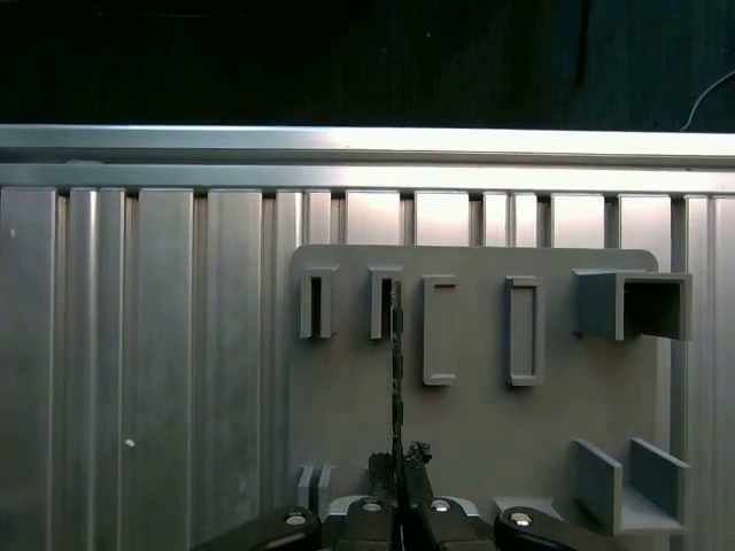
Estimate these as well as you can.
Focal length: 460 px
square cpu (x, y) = not in the image
grey holder plate pixel = (482, 402)
